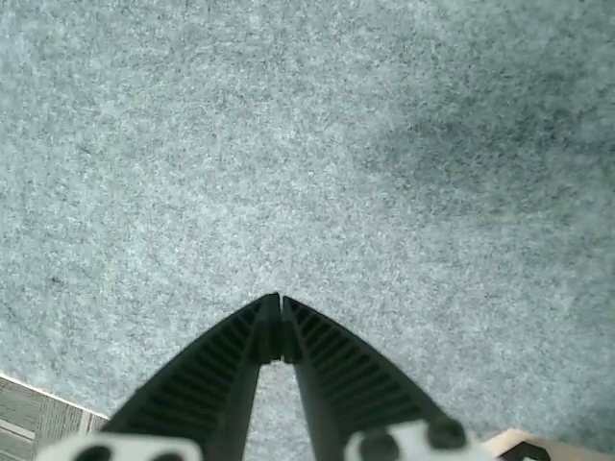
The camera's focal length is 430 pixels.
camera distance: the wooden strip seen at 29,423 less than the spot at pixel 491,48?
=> no
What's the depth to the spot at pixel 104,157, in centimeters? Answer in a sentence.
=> The range from the camera to the spot at pixel 104,157 is 23.7 cm.
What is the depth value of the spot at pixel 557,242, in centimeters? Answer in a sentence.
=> In camera coordinates, the spot at pixel 557,242 has a depth of 21.3 cm.
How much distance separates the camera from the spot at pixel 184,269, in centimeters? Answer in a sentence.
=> The estimated depth of the spot at pixel 184,269 from the camera is 24.4 cm.
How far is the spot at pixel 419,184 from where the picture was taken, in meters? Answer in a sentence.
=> The spot at pixel 419,184 is at a depth of 0.216 m.
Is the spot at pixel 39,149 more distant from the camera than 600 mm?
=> no
